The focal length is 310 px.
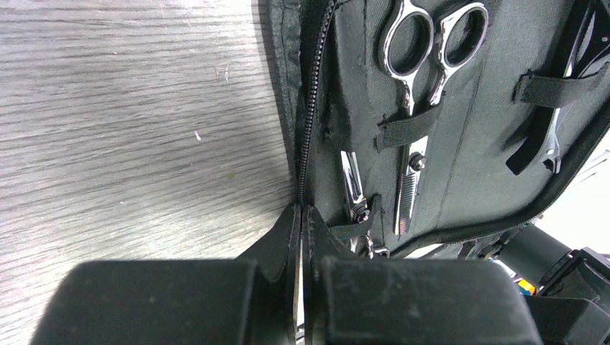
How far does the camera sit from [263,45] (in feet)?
0.322

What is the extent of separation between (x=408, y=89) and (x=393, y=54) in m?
0.018

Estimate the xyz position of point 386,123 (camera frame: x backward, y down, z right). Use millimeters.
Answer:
(-145, -23, 38)

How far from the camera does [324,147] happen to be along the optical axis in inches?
5.39

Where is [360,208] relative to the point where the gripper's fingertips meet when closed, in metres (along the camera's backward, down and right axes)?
(-0.017, 0.001, 0.033)

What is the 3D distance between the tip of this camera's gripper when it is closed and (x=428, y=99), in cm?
8.4

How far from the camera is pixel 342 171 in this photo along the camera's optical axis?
14.8cm

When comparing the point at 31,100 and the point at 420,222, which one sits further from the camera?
the point at 420,222

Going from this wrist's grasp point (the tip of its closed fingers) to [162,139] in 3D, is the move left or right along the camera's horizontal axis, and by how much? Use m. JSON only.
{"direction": "left", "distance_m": 0.042}

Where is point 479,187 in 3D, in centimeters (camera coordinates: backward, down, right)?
(-24.8, 1.2, 14.0)

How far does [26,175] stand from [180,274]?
0.260 ft

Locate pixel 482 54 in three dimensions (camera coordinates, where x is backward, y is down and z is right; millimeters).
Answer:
(-154, -59, 89)

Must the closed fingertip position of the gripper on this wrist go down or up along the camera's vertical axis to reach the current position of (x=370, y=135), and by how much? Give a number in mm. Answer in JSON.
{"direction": "up", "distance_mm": 36}

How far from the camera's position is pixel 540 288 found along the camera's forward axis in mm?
363

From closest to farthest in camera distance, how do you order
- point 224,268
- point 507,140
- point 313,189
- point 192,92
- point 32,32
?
point 224,268 → point 32,32 → point 192,92 → point 313,189 → point 507,140

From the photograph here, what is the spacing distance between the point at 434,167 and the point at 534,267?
0.905 feet

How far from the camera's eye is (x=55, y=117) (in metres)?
0.079

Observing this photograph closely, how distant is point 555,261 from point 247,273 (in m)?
0.436

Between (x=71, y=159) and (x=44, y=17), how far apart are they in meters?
0.037

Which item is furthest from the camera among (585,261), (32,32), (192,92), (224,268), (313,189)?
(585,261)

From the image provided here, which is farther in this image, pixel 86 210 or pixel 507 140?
pixel 507 140

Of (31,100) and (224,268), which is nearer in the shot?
(224,268)

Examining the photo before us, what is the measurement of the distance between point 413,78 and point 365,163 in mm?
45

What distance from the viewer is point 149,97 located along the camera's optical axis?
0.088m

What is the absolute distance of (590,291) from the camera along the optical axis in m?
0.311

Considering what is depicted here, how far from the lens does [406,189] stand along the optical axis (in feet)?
0.606

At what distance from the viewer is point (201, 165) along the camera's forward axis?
11.0 cm
